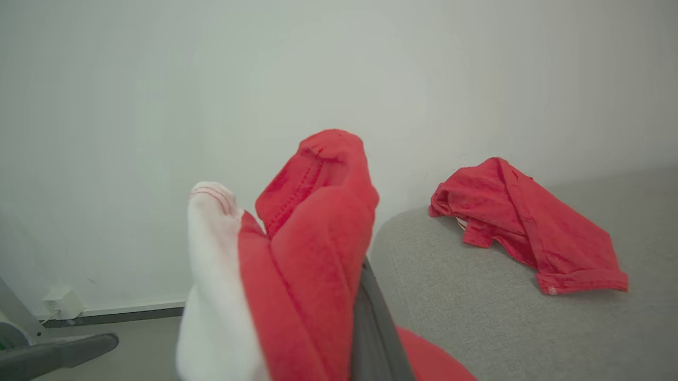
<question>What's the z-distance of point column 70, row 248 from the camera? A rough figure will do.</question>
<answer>about 747 mm</answer>
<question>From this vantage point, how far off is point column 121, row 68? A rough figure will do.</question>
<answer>about 540 mm</answer>
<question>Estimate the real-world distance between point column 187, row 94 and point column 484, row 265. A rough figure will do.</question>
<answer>about 661 mm</answer>
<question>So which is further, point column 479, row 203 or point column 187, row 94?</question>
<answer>point column 187, row 94</answer>
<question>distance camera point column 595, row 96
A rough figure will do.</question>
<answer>about 554 mm</answer>
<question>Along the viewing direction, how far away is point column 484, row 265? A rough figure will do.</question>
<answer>about 331 mm</answer>
